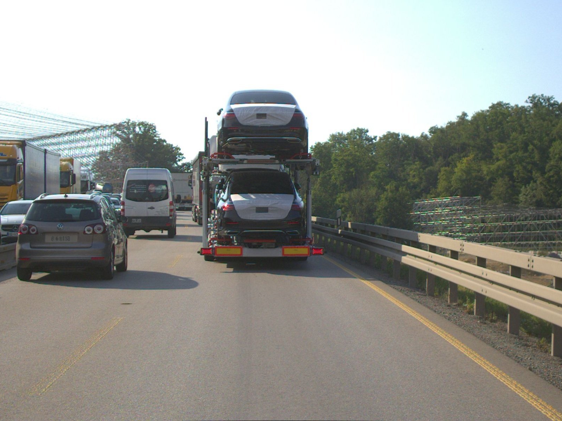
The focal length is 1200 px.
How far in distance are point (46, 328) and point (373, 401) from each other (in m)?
5.68

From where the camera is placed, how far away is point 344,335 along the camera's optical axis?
509 inches

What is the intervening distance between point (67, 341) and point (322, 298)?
19.8 feet

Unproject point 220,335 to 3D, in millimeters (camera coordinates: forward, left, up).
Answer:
(12863, 653, -1334)

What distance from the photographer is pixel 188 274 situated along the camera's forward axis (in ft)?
76.1

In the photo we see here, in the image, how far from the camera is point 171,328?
13.5 metres

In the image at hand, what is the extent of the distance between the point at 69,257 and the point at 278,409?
12.7 m

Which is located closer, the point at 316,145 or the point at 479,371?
the point at 479,371

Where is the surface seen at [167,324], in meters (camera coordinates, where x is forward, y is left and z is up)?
(14.07, 1.33, -1.33)

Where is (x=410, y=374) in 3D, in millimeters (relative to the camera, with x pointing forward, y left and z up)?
(10180, -1097, -1376)

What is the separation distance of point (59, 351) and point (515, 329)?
18.8 feet

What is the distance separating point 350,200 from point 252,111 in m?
10.0

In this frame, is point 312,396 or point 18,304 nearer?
point 312,396

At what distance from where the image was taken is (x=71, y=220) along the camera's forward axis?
68.0 ft

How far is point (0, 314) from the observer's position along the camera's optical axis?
1500 centimetres

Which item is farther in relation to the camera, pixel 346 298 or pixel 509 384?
pixel 346 298

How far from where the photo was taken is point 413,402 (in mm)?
8811

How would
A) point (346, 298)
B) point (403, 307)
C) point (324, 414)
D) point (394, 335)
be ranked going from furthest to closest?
point (346, 298)
point (403, 307)
point (394, 335)
point (324, 414)

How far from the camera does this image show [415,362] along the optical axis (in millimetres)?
10962

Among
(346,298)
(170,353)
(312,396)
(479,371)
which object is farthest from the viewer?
(346,298)

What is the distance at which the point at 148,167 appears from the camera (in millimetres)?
44275

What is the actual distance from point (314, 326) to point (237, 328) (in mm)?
949

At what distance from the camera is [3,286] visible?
777 inches
